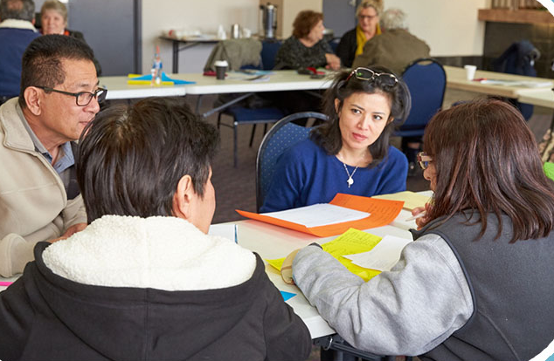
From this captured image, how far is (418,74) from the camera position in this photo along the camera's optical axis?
15.0ft

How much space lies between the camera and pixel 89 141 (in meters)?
1.08

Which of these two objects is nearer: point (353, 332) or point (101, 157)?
point (101, 157)

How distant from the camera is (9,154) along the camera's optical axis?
1722 mm

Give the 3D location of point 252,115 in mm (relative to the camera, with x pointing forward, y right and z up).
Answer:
(5129, -178, 483)

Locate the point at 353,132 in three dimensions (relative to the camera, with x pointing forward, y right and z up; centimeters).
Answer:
(237, 26, 16)

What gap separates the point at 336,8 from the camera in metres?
8.96

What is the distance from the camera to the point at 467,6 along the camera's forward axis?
29.8 ft

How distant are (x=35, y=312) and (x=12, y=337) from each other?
65mm

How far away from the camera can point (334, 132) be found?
7.98 feet

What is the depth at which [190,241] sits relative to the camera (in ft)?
3.33

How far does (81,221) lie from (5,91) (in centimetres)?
256

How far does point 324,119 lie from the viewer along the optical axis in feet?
9.16

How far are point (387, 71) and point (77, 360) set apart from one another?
1693 mm

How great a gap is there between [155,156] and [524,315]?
29.3 inches

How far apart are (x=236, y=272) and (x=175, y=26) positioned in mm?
8187

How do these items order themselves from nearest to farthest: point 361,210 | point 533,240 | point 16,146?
point 533,240 → point 16,146 → point 361,210

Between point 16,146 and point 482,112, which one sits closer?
point 482,112

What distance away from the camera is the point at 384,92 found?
2377 millimetres

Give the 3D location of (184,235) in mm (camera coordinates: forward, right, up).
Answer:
(1015, -136, -82)

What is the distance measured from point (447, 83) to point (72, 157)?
12.1ft

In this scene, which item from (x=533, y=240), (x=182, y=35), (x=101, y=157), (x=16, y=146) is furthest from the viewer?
(x=182, y=35)

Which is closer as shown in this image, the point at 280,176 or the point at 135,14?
the point at 280,176
